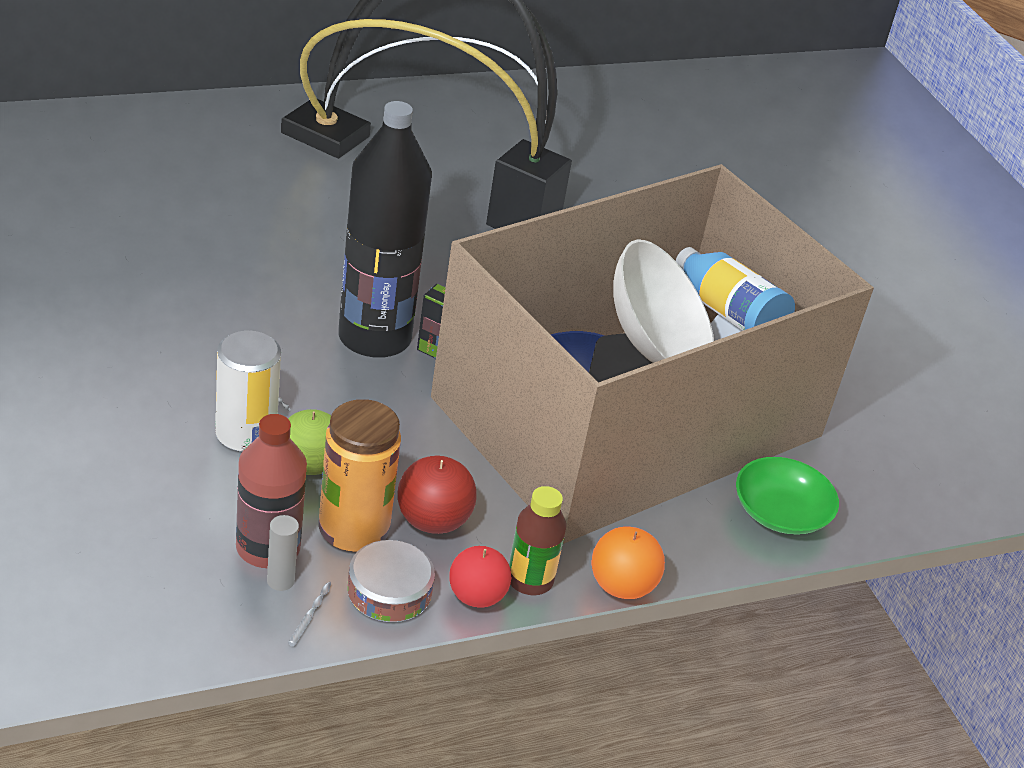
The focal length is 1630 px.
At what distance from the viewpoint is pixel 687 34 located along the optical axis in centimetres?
252.4

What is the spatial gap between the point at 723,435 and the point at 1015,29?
77.77 inches

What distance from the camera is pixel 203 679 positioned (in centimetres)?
151.6

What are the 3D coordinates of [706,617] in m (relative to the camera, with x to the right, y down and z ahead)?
(0.338, 0.406, 2.824)

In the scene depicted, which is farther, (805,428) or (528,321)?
(805,428)

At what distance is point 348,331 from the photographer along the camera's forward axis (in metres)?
1.89

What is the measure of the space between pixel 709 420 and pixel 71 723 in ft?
2.35

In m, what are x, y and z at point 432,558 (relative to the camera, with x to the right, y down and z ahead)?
(-0.082, 0.180, 1.672)

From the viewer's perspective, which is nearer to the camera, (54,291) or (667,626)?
(54,291)

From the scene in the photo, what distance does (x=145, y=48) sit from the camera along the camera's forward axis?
7.295ft

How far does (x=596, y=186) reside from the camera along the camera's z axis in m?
2.24

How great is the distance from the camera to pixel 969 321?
2120 millimetres

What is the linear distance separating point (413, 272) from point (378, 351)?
0.11 meters

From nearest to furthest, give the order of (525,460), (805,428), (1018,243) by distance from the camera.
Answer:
(525,460) → (805,428) → (1018,243)

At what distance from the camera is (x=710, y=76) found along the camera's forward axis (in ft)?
8.28

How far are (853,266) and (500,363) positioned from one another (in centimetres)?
67.8

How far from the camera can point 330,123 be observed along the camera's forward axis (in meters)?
2.22
